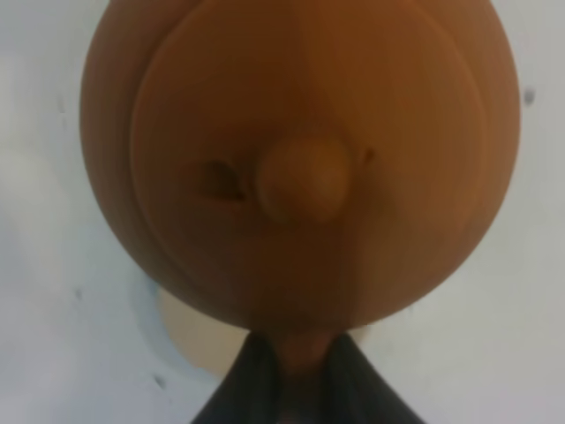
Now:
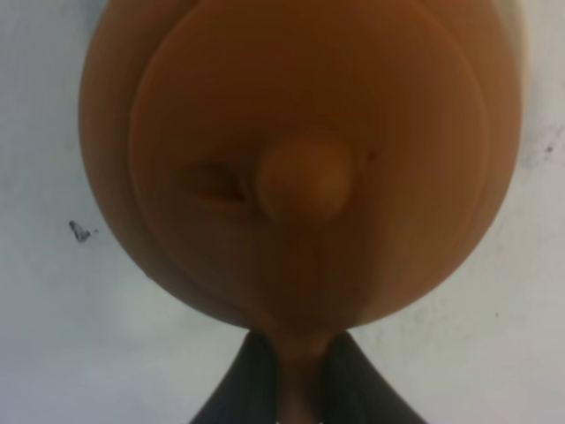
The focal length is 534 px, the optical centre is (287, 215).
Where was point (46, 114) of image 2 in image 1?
[147, 320]
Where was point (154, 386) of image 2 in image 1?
out of view
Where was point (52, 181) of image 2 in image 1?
[155, 355]
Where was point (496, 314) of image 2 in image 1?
[430, 386]
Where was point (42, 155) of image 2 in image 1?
[148, 342]
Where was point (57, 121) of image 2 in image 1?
[154, 323]
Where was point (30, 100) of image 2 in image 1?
[138, 315]
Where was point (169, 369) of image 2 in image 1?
out of view
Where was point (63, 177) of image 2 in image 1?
[160, 352]
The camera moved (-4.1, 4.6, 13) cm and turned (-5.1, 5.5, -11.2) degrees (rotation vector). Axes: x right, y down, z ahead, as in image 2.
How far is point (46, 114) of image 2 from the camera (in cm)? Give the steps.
In image 1: (147, 320)
Lens distortion: small
Corrected for the turn = (147, 320) rotated by (5.1, -5.5, 11.2) degrees = (79, 239)
Disparity in y = 239 - 114 = 125 px
Pixels from centre = 239 - 215 = 24 px
Depth = (focal length · move down - pixels from centre · move ahead) / disparity = (534 · 4.6 - 24 · 13) / 125 = (2456.4 - 312) / 125 = 2144.4 / 125 = 17.2 cm
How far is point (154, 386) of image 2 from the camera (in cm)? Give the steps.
In image 1: out of view, so can't triangulate
Depth ≈ 20.7 cm
